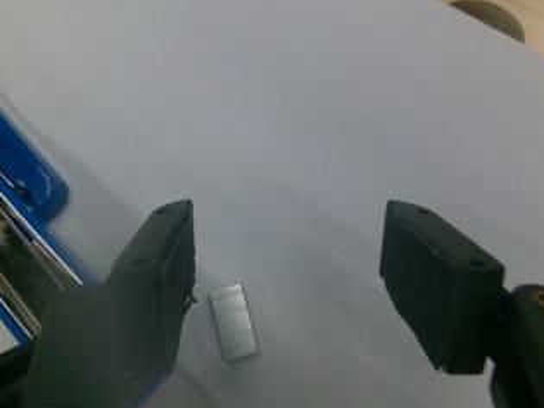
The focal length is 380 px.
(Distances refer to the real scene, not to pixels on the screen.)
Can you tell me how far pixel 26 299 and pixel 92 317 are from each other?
0.062 m

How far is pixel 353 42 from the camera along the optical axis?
184 millimetres

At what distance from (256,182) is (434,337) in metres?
0.097

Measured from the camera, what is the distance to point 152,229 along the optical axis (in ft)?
0.269

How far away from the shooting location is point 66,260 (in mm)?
111

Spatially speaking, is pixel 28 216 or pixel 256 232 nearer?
pixel 28 216

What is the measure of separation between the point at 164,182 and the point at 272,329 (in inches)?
2.90

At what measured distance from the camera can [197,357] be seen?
0.437 ft

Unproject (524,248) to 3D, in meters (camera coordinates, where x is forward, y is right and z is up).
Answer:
(0.149, 0.098, -0.017)

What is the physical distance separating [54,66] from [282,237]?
13.9 cm

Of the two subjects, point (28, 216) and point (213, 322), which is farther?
point (213, 322)

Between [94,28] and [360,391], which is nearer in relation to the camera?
[360,391]

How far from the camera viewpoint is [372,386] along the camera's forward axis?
0.131 meters

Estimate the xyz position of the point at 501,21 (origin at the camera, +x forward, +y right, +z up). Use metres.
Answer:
(0.220, 0.132, 0.105)

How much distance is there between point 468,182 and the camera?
0.159 m

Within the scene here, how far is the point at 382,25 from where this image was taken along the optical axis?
7.42 inches

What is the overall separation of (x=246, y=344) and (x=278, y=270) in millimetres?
30

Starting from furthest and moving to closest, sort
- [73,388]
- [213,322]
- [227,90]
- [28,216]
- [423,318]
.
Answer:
[227,90] → [213,322] → [28,216] → [423,318] → [73,388]

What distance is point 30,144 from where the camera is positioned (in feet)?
0.522

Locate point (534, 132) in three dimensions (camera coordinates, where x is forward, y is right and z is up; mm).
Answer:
(168, 114, 31)

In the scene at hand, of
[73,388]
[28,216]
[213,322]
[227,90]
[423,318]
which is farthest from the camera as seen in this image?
[227,90]

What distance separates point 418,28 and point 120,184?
0.161 metres

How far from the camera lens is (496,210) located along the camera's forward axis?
0.155 metres
